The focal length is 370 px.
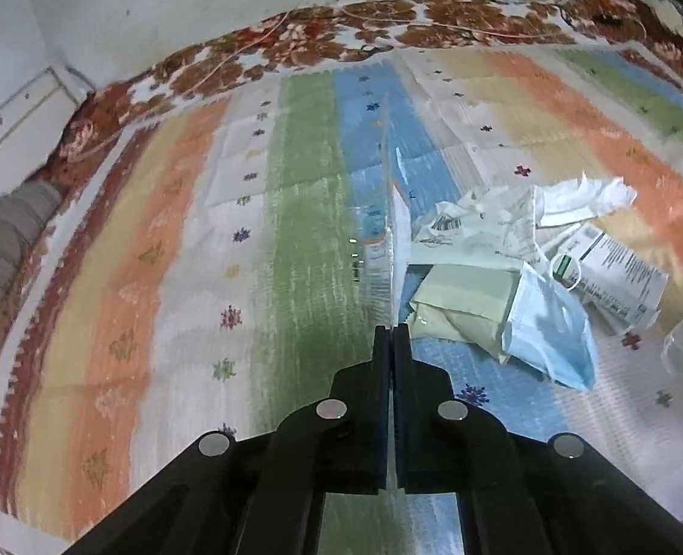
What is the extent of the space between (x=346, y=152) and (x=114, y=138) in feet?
2.200

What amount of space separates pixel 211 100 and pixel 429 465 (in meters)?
0.854

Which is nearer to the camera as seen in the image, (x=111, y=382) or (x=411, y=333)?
(x=411, y=333)

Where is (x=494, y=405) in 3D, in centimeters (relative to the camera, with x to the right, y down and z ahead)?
(10.5, 9.3, 23.6)

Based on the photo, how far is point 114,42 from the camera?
0.863 m

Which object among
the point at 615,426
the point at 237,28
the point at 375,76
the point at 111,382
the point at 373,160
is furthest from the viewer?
the point at 237,28

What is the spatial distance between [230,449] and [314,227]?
13.37 inches

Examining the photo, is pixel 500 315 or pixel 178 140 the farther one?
pixel 178 140

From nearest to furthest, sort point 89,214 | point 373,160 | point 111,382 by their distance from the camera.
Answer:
point 111,382 < point 373,160 < point 89,214

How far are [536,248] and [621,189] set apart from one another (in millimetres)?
176

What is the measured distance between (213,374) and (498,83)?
621 millimetres

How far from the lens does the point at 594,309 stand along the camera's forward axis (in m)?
0.258

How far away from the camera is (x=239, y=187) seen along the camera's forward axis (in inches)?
18.86

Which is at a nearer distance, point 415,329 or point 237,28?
point 415,329

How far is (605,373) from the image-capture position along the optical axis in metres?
0.222

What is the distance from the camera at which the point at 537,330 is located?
21.2 cm

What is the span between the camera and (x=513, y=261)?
0.781ft

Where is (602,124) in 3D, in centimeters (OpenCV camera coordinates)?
(39.1, -22.9, 42.5)

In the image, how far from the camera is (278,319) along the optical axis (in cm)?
32.9

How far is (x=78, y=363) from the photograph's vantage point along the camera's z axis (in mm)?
337

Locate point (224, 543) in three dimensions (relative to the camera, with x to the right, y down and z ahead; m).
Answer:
(-0.023, 0.048, 0.052)

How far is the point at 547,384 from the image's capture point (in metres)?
0.233

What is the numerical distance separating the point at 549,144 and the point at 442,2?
713 mm
